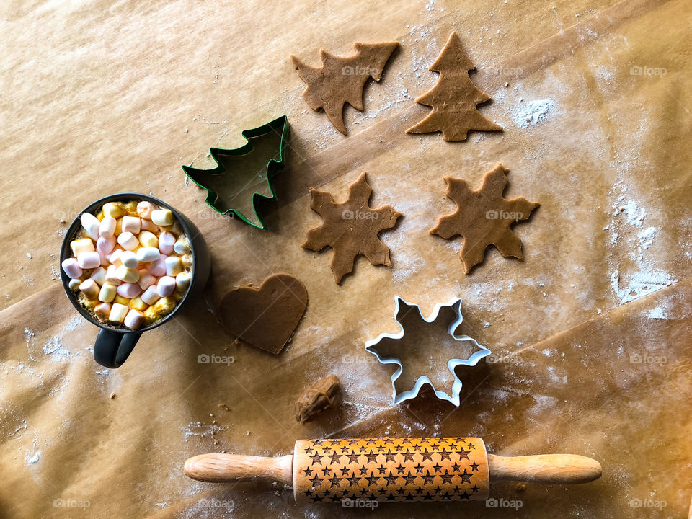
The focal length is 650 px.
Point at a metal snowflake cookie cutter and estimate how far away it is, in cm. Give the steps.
Location: (450, 362)
Endpoints: (380, 362), (475, 339)
Apparent span = sqrt((475 - 380)**2 + (362 - 339)**2) = 98 px
Physical span ~ 7.3 cm
Depth = focal length * physical span / apparent span = 650 * 7.3 / 98 = 48.4 cm
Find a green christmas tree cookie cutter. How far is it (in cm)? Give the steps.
Location: (244, 171)
Endpoints: (214, 209), (287, 120)
Apparent span = sqrt((287 - 214)**2 + (209 - 120)**2) = 115 px
Physical span ~ 9.0 cm
Depth = focal length * physical span / apparent span = 650 * 9.0 / 115 = 50.9 cm
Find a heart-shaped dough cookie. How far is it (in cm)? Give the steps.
Location: (264, 311)
Endpoints: (223, 326), (307, 295)
Apparent span = sqrt((307 - 223)**2 + (326 - 295)**2) = 90 px
Physical span ~ 6.9 cm
Depth = focal length * physical span / apparent span = 650 * 6.9 / 90 = 49.8 cm
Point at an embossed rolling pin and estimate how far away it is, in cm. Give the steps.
Location: (392, 469)
Endpoints: (184, 469), (600, 469)
Apparent span = 600 - 184 = 416 px
Physical span ~ 29.3 cm
Depth = focal length * physical span / apparent span = 650 * 29.3 / 416 = 45.8 cm
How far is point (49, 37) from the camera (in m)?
0.518
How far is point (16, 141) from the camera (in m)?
0.514
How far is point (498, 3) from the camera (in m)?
0.508
